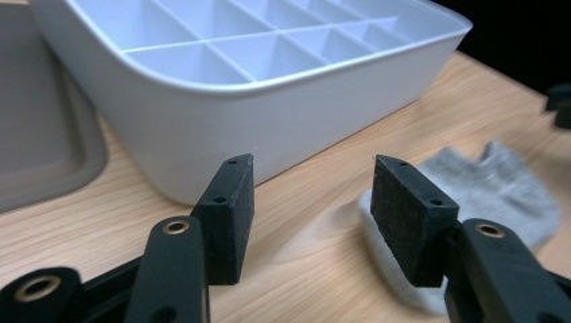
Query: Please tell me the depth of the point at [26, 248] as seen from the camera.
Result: ~12.2 centimeters.
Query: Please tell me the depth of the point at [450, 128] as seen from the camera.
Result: ~28.4 centimeters.
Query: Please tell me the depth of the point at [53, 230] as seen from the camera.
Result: ~13.0 centimeters.
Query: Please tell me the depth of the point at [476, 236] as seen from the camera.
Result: ~6.4 centimeters.
